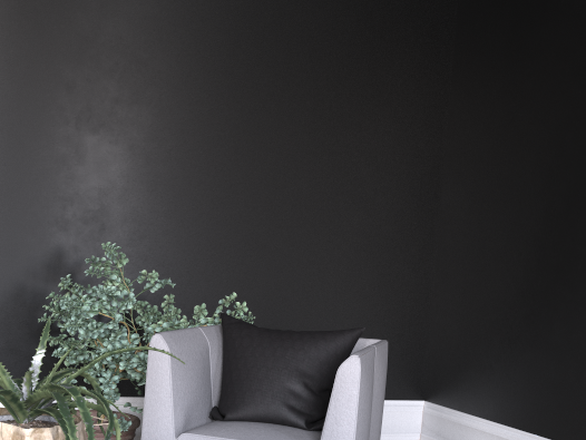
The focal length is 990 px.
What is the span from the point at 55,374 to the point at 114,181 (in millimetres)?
3137

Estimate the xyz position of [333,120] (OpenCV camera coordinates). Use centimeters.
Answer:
(23, -56, 558)

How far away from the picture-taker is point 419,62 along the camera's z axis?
19.1ft

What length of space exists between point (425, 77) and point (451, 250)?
3.39 feet

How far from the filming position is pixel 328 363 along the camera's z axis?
3838mm

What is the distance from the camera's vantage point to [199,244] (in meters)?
5.25

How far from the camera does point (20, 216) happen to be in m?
4.87

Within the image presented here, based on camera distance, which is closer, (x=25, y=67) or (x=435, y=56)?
(x=25, y=67)

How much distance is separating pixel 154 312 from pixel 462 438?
1889 mm

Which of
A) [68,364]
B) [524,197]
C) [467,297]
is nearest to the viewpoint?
[68,364]

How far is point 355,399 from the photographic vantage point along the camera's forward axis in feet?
11.1

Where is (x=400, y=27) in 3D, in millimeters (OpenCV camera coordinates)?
(627, -1120, 5761)

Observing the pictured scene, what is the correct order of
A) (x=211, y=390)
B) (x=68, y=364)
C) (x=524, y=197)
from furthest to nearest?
(x=524, y=197)
(x=68, y=364)
(x=211, y=390)

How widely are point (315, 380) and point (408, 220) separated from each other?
2174 mm

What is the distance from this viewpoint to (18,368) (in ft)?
16.0

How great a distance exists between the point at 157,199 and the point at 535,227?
1.96 metres

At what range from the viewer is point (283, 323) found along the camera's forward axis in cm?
546

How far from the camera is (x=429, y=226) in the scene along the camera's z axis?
5.85 m

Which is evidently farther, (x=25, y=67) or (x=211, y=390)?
(x=25, y=67)

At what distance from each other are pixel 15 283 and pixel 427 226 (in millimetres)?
2380

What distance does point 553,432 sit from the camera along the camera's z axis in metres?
4.78

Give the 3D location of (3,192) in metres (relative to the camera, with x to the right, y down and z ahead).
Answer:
(-1.40, -0.13, 4.84)

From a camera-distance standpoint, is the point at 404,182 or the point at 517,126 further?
the point at 404,182
